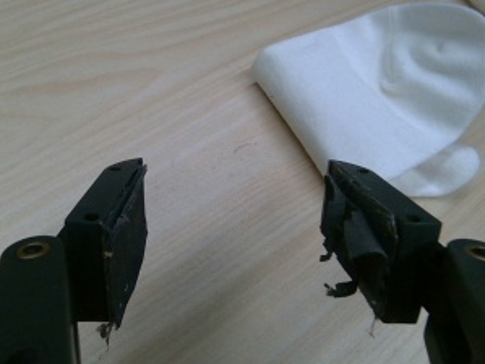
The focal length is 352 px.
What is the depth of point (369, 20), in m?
0.175
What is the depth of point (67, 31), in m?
0.183
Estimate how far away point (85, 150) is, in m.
0.146
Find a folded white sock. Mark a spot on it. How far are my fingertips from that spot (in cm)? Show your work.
Where the fingertips would meet: pixel (238, 189), depth ≈ 11.2 cm
Folded white sock: pixel (388, 96), depth ≈ 16.4 cm
Forward = object depth − fingertip depth = 16.4 − 11.2 = 5.2 cm
Right of the fingertips ≈ 7.5 cm
Down from the fingertips ≈ -4.0 cm
Distance = √(forward² + right² + down²) = √(5.2² + 7.5² + (-4.0)²) = 10.0 cm
